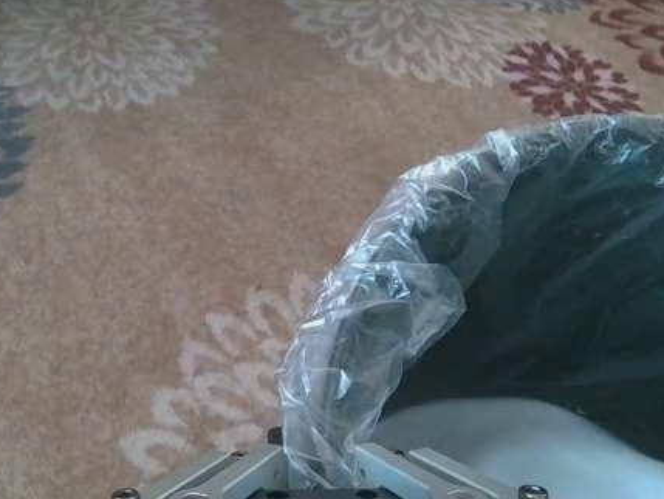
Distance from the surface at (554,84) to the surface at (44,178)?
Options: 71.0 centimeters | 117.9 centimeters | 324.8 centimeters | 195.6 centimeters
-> 71.0 centimeters
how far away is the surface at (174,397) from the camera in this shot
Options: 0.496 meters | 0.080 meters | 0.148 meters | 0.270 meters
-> 0.496 meters
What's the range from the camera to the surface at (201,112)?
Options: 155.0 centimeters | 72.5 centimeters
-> 72.5 centimeters
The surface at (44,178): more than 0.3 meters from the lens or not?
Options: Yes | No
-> Yes
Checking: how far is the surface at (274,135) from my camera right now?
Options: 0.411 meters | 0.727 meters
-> 0.727 meters
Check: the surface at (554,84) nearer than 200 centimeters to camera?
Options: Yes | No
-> Yes
